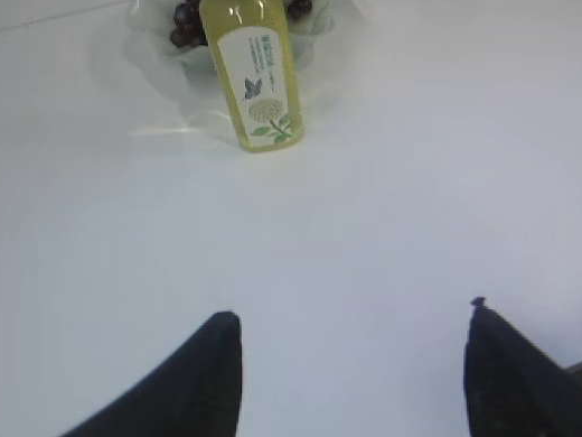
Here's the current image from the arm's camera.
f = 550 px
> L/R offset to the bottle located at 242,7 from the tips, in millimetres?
75 millimetres left.
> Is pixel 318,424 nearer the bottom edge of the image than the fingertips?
Yes.
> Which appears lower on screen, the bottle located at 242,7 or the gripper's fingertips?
The gripper's fingertips.
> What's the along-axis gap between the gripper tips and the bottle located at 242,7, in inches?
12.2 inches.
